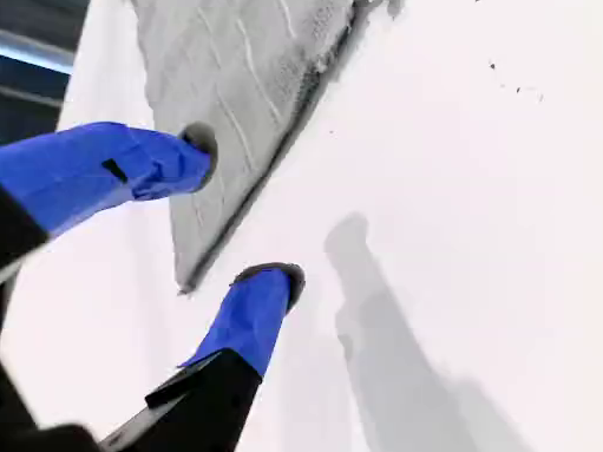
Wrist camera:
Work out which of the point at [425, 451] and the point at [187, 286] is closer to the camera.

The point at [425, 451].

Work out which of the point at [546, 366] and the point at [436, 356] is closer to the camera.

The point at [546, 366].

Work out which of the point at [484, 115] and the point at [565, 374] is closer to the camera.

The point at [565, 374].

